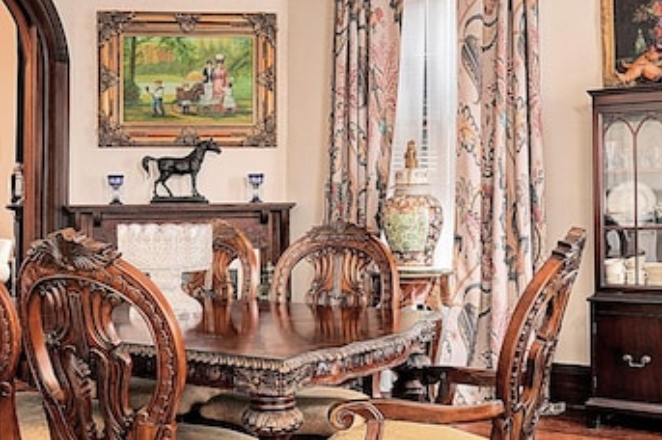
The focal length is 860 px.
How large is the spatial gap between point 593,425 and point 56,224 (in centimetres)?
328

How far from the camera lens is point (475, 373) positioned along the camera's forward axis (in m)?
2.66

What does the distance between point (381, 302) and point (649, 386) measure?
1822 millimetres

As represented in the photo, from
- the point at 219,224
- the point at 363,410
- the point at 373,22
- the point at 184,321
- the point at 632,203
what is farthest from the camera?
the point at 373,22

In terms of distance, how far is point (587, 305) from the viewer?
4.88 meters

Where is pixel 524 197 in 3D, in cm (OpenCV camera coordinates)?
(105, -12, 486)

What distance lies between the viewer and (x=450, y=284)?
5051 mm

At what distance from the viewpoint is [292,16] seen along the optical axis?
18.8 ft

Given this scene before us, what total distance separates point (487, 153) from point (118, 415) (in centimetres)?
344

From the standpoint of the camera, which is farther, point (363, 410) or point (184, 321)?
point (184, 321)

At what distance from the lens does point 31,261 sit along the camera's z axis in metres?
1.98

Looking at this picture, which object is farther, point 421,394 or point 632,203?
point 632,203

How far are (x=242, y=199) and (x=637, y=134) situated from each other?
241 centimetres

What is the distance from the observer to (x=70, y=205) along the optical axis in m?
5.28

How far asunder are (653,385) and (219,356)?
2.95 m

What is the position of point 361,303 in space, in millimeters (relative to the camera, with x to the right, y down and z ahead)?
(116, 327, 3387)

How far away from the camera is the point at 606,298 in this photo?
4.47m

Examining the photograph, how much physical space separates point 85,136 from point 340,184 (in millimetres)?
1657

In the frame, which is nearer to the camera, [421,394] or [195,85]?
[421,394]

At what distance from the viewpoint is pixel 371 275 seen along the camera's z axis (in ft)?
11.8

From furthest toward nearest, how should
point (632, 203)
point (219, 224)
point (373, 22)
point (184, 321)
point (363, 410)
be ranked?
point (373, 22) > point (632, 203) > point (219, 224) > point (184, 321) > point (363, 410)

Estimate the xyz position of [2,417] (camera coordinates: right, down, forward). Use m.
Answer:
(-0.89, 0.54, 2.27)

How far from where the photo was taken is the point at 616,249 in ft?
15.0
